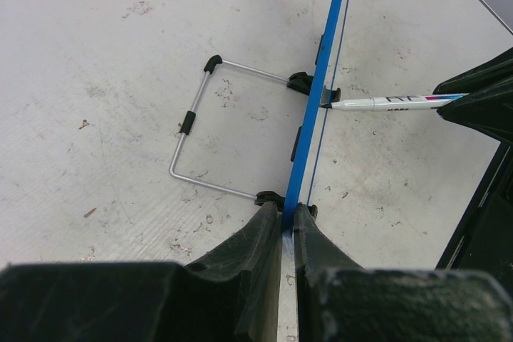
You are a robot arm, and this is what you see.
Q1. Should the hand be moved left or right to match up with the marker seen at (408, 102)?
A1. right

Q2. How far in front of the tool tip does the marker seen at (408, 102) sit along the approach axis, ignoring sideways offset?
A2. 9.1 cm

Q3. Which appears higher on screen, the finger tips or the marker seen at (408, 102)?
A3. the marker seen at (408, 102)

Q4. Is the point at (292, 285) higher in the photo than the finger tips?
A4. no

